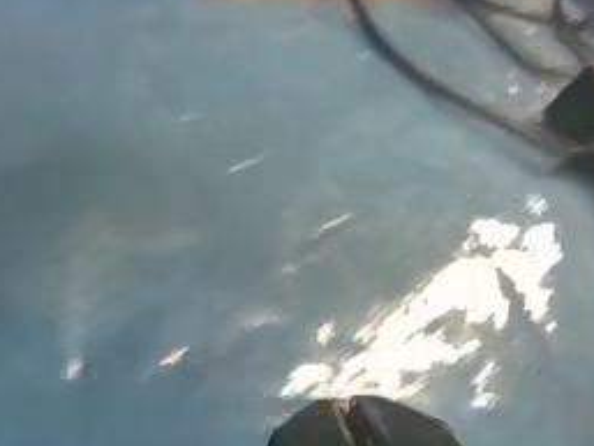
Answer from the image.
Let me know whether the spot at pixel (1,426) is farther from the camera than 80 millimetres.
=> Yep
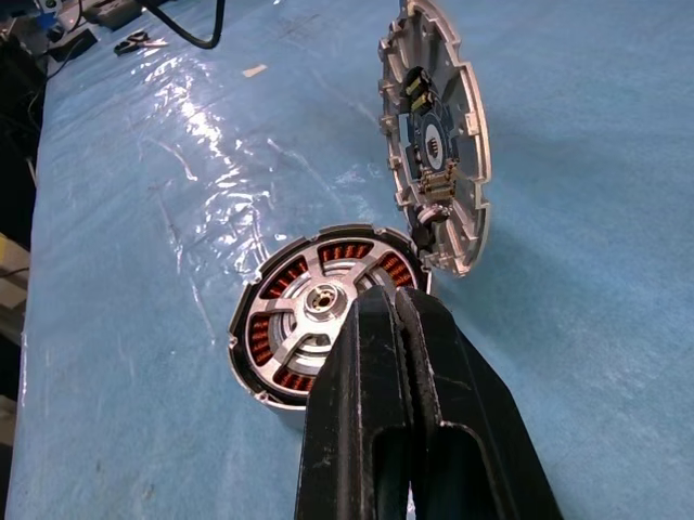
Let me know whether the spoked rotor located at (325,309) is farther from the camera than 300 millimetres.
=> Nope
